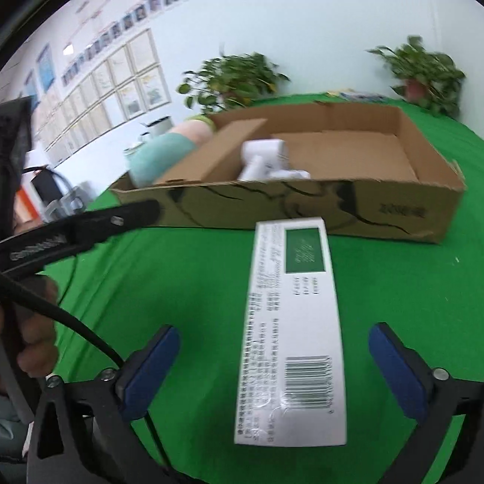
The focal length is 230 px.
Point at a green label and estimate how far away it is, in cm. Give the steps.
Pixel: (302, 242)
Opposite edges: (286, 251), (321, 249)
Apparent size = √((321 − 286)² + (251 − 249)²) = 35 px
True size ≈ 3.0 cm
Depth = focal length × true size / apparent size = 230 × 3.0 / 35 = 19.7 cm
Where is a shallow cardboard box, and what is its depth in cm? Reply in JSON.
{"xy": [381, 182], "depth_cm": 18.0}
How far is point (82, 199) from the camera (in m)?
2.20
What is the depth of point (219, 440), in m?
0.13
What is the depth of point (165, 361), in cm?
8.6
